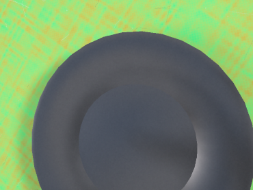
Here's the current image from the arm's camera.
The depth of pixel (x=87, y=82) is 20.0cm.
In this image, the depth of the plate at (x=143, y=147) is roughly 19.2cm.
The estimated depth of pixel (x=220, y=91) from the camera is 16.6cm.
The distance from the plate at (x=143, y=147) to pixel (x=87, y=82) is 6.5cm.
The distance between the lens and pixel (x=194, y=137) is 18.0cm.
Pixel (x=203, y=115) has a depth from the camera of 17.4cm.
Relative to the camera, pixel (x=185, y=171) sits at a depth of 18.2cm.
